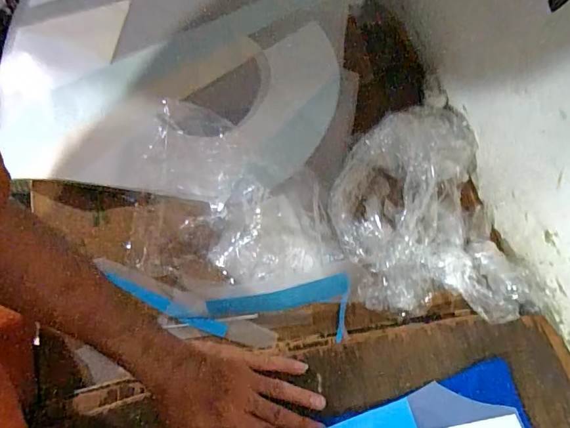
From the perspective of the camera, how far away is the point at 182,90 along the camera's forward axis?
0.580 m

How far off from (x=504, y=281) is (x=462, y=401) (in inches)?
5.92

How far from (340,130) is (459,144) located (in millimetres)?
151

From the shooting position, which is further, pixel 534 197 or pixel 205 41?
pixel 205 41

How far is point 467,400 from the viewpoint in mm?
455

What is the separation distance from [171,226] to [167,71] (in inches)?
8.57

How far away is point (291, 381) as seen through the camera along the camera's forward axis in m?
0.458

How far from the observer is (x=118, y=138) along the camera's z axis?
1.861ft

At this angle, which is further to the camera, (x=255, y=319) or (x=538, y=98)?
(x=255, y=319)

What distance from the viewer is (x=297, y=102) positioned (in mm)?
564

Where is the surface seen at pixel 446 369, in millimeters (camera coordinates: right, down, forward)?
(178, 172, 468)

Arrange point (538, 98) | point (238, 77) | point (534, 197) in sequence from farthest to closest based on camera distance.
point (238, 77) > point (534, 197) > point (538, 98)

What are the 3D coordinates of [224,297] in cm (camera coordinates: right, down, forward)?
(-7.4, 10.2, 51.8)

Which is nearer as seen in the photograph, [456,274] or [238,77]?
[456,274]

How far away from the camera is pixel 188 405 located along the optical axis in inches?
16.68

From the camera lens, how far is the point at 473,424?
0.446m

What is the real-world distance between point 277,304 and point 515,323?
0.275 m

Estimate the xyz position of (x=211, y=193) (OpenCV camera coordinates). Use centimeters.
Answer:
(-10.0, -2.7, 57.3)

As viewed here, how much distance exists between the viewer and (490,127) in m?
0.527

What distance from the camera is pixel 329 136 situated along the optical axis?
0.558 meters

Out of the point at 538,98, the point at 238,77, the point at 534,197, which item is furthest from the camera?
the point at 238,77

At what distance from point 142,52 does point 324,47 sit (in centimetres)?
25.8

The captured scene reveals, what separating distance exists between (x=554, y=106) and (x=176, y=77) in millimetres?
454
